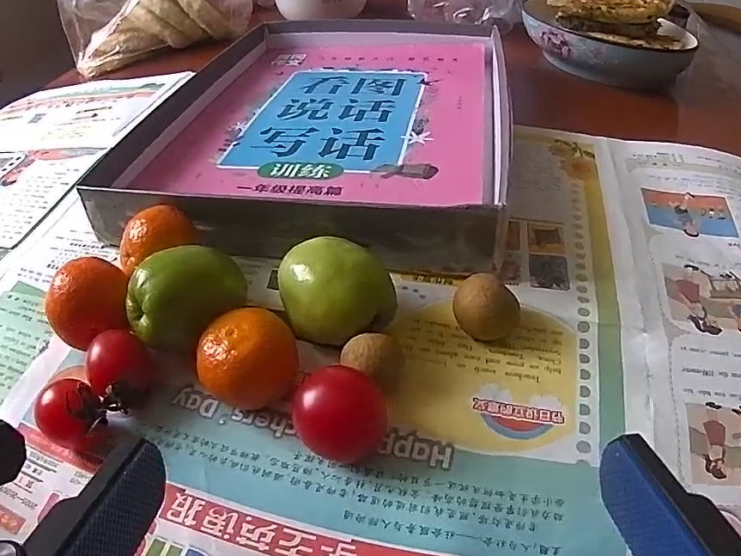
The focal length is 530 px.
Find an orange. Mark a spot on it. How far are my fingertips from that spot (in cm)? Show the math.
Where the fingertips would meet: pixel (390, 433), depth ≈ 12.9 cm
Orange: pixel (245, 351), depth ≈ 17.7 cm
Ahead = object depth - fingertip depth = 17.7 - 12.9 = 4.8 cm
Right of the fingertips ≈ -4.9 cm
Down from the fingertips ≈ -1.4 cm
Straight-line distance = √(ahead² + right² + down²) = √(4.8² + (-4.9)² + (-1.4)²) = 7.0 cm
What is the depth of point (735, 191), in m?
0.295
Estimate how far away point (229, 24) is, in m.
0.534
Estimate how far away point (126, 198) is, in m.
0.243
